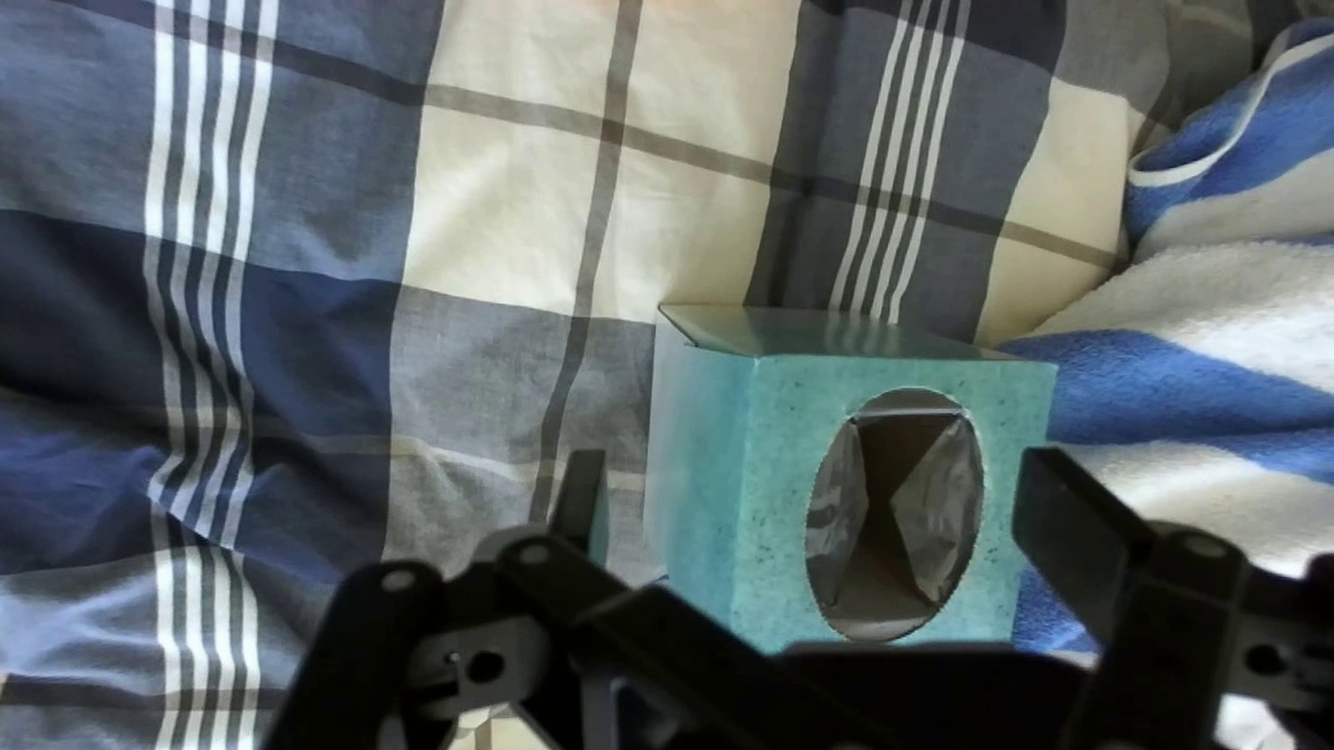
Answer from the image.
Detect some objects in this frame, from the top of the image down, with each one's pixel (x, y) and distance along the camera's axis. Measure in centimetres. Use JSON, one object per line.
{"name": "plaid blanket", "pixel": [295, 296], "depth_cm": 30.9}
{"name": "blue white striped towel", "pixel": [1196, 382], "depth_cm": 37.0}
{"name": "teal tissue box", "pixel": [812, 475], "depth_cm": 24.3}

